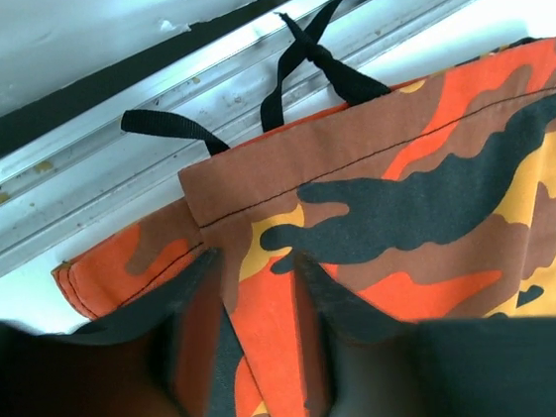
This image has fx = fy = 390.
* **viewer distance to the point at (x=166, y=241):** 6.2 inches
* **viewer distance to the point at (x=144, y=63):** 8.0 inches
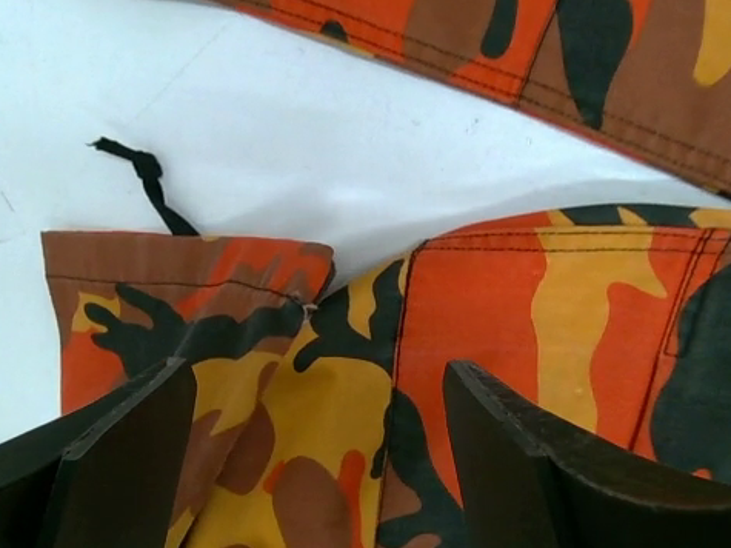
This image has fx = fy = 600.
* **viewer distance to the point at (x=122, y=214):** 11.5 inches
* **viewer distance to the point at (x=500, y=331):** 9.3 inches
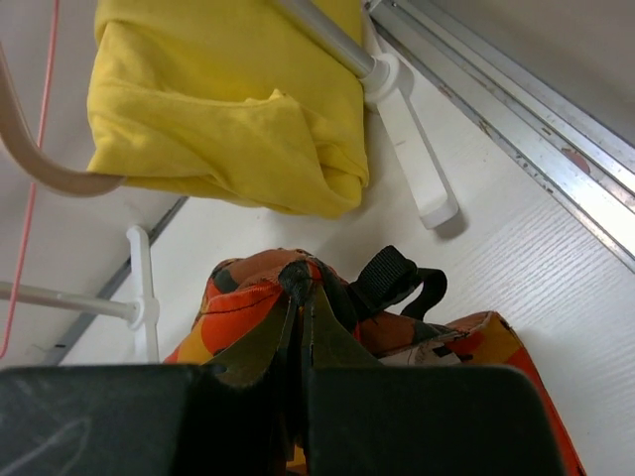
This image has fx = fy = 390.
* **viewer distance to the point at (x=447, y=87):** 15.3 inches
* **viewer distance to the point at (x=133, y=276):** 26.9 inches
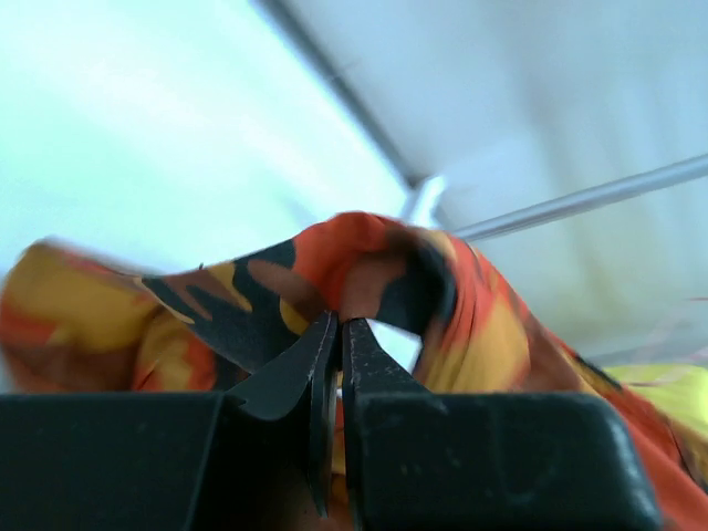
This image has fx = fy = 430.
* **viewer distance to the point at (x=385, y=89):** 24.1 inches
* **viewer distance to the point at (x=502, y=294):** 6.4 inches
